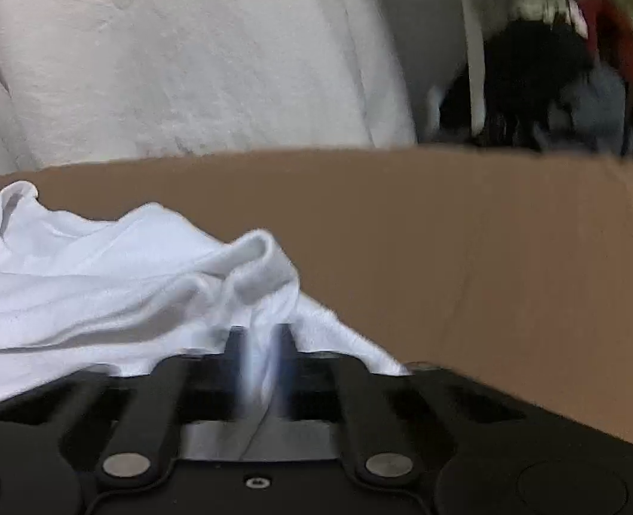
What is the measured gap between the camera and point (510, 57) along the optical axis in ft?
1.82

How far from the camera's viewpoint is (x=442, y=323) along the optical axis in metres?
0.17

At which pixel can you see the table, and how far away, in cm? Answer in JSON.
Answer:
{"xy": [502, 270], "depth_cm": 19.2}

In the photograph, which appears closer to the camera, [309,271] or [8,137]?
[309,271]

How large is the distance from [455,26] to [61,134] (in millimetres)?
566

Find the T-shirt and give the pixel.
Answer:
(24, 299)

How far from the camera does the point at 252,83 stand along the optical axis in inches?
18.49

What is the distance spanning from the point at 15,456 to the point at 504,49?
0.68 metres

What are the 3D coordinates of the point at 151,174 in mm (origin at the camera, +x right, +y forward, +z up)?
(-127, 333, 65)

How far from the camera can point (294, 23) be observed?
1.421 feet

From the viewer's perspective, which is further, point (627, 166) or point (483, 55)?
point (483, 55)

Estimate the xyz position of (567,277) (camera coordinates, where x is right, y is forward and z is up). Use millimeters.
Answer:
(112, 180, -10)

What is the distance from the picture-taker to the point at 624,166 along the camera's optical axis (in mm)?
240

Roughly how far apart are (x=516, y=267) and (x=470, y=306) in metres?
0.03

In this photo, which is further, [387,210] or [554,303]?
[387,210]

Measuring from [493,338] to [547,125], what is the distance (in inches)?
20.27

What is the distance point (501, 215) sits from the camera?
223mm

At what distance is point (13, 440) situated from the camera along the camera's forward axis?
0.179ft

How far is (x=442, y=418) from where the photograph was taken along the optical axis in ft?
0.24
